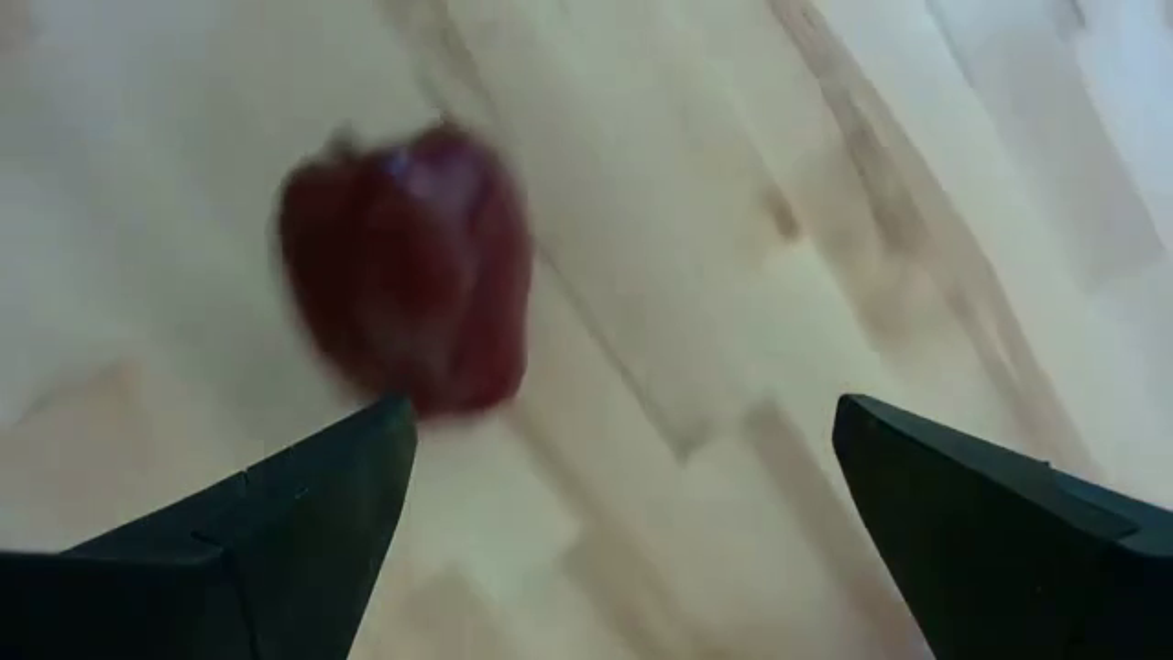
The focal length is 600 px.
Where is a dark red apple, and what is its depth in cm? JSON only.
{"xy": [400, 220], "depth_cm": 14.2}
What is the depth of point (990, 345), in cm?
24.3
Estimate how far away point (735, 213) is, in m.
0.22
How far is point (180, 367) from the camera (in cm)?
19.8
